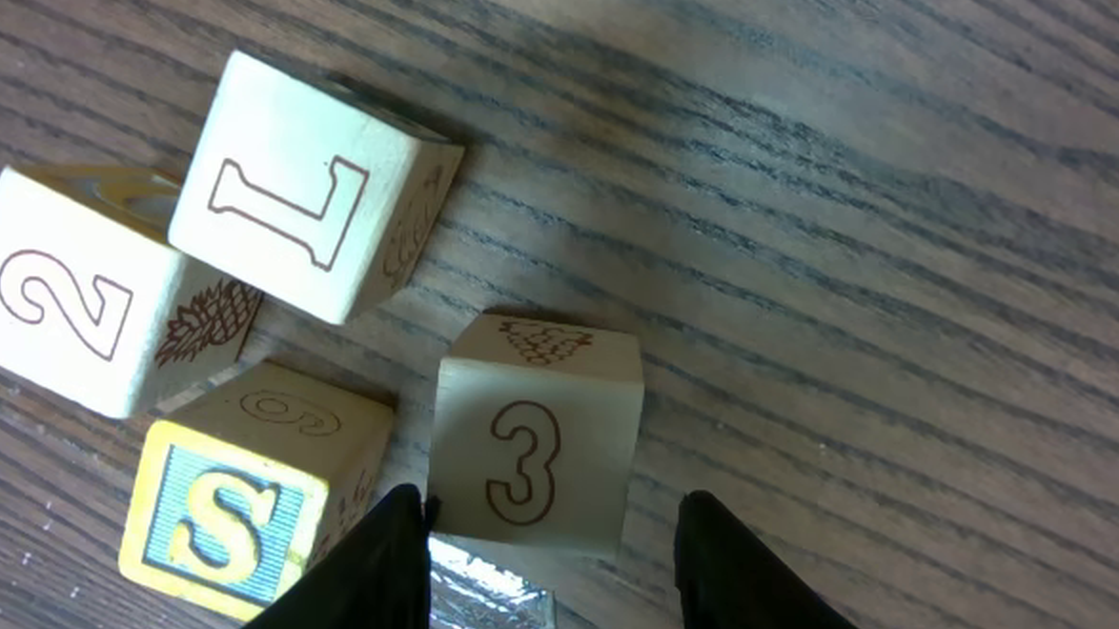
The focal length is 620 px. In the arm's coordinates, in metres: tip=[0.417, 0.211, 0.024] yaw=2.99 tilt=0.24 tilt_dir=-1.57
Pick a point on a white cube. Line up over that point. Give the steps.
White cube: pixel (317, 182)
Going straight down, the gripper lands at: (567, 521)
Offset right in the picture ≈ -0.036 m
Offset up in the picture ≈ 0.051 m
Picture right, in the arm's axes = (cos(yaw), sin(yaw)) = (cos(2.99), sin(2.99)) = (-0.989, 0.151)
Picture up, in the arm's axes = (-sin(yaw), cos(yaw)) = (-0.151, -0.989)
Move = offset right × picture right + offset up × picture up = -0.036 × (-0.989, 0.151) + 0.051 × (-0.151, -0.989) = (0.028, -0.056) m
Goal = tip + move = (0.417, 0.211) + (0.028, -0.056) = (0.445, 0.155) m
Distance to move = √(0.028² + (-0.056)²) = 0.063 m
Already lined up (within 0.02 m)? 0.063 ≥ 0.02, so no
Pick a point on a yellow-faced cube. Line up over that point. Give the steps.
Yellow-faced cube: pixel (258, 469)
Going straight down, the gripper lands at: (567, 521)
Offset right in the picture ≈ -0.049 m
Offset up in the picture ≈ 0.007 m
Picture right, in the arm's axes = (cos(yaw), sin(yaw)) = (cos(2.99), sin(2.99)) = (-0.989, 0.151)
Picture up, in the arm's axes = (-sin(yaw), cos(yaw)) = (-0.151, -0.989)
Move = offset right × picture right + offset up × picture up = -0.049 × (-0.989, 0.151) + 0.007 × (-0.151, -0.989) = (0.047, -0.014) m
Goal = tip + move = (0.417, 0.211) + (0.047, -0.014) = (0.464, 0.197) m
Distance to move = √(0.047² + (-0.014)²) = 0.049 m
Already lined up (within 0.02 m)? 0.049 ≥ 0.02, so no
